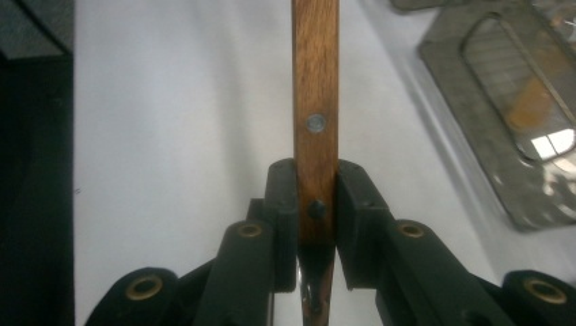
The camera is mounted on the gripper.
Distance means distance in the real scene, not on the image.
Any idea how far the point at (563, 107) is from the point at (413, 230)? Tell me briefly. Roughly 12.4cm.
How far is the point at (171, 121) from where the picture was taken? Tell me briefly. About 18.3cm.
Okay, how far behind the point at (314, 279) does the point at (563, 107) sit? Tell me briefly. About 4.4cm.
For the point at (487, 243) and the point at (311, 256), which is farther from the camera? Tell me briefly. the point at (487, 243)
